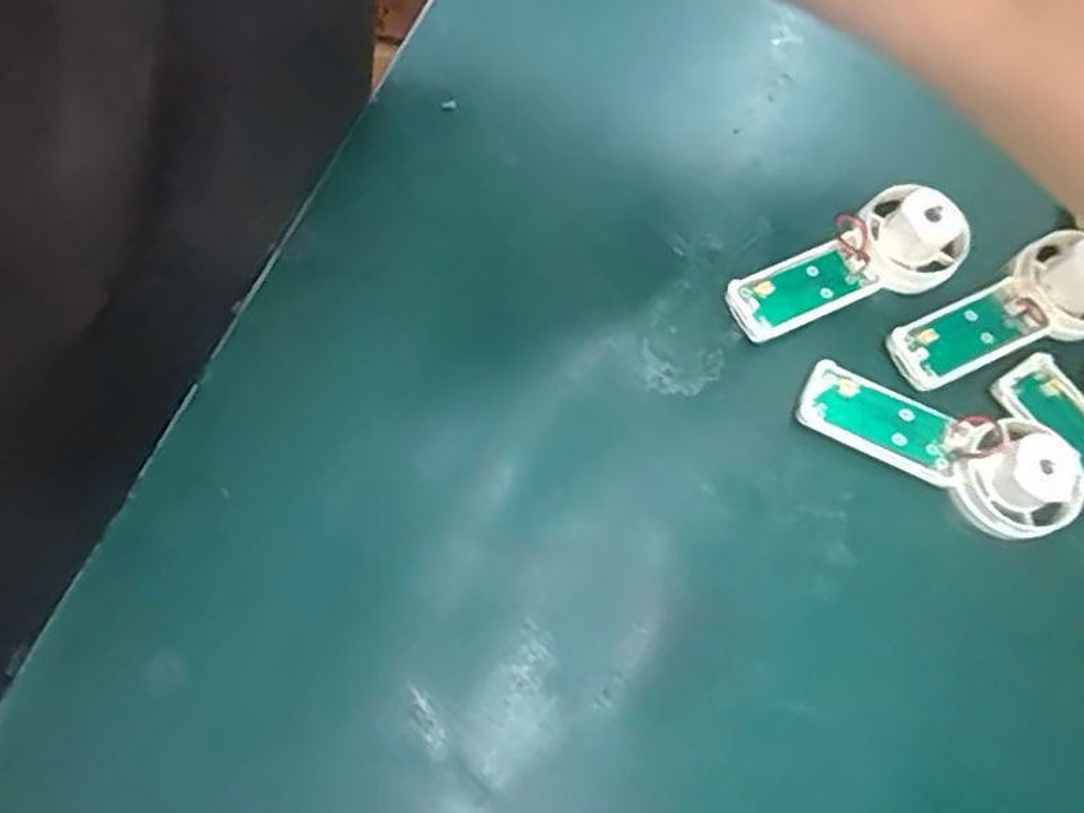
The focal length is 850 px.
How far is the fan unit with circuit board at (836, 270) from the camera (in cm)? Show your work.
Edge pixels: (744, 336), (959, 207)
True size ≈ 9.1 cm
Apparent size = √((959 − 744)² + (336 − 207)²) = 251 px
Depth = focal length × true size / apparent size = 850 × 9.1 / 251 = 30.8 cm
